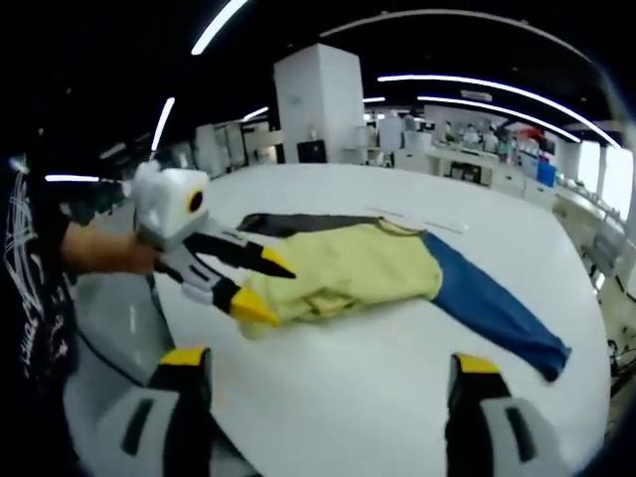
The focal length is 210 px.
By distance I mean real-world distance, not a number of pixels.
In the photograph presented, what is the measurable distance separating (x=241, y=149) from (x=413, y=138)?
4.576 meters

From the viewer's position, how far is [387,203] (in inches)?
24.57

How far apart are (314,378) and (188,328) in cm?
22.9

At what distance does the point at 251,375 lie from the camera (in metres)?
0.212

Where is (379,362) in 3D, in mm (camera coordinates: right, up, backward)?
(59, -120, -209)

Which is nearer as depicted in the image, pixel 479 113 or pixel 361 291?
pixel 361 291

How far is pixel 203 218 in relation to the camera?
197mm

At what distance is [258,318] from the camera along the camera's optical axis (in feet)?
0.584

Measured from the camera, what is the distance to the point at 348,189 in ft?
2.526

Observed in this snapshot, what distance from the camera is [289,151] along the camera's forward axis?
3.160m

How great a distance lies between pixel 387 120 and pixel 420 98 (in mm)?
3931

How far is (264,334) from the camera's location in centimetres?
26.2

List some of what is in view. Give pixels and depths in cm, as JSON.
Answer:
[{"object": "blue sleeve", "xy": [497, 314], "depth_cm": 22.9}]

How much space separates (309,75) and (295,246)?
3.220 m

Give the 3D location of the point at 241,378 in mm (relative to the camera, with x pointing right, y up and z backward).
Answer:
(-102, -150, -209)

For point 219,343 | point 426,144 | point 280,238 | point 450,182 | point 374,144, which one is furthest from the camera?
point 374,144

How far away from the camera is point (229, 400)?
0.597 feet

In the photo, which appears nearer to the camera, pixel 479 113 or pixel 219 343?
pixel 219 343
